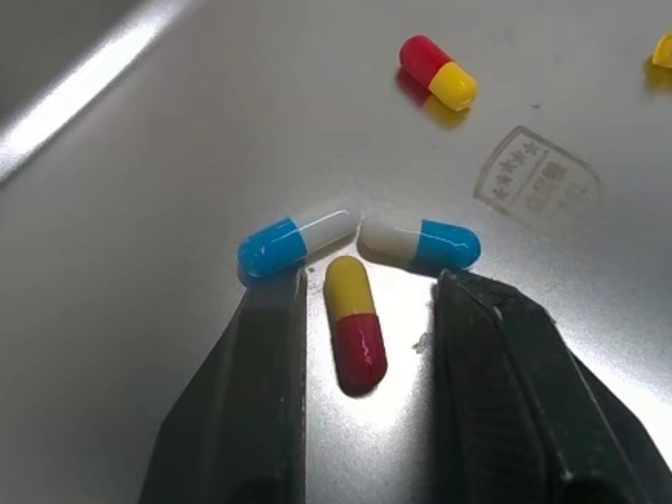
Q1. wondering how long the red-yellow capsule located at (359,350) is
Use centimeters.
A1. Roughly 2.3 centimeters.

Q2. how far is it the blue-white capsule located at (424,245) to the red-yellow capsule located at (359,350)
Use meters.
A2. They're about 0.022 meters apart.

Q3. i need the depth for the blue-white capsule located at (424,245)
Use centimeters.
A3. I'd estimate 10.5 centimeters.

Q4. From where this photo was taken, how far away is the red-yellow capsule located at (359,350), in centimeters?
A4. That's 9.6 centimeters.

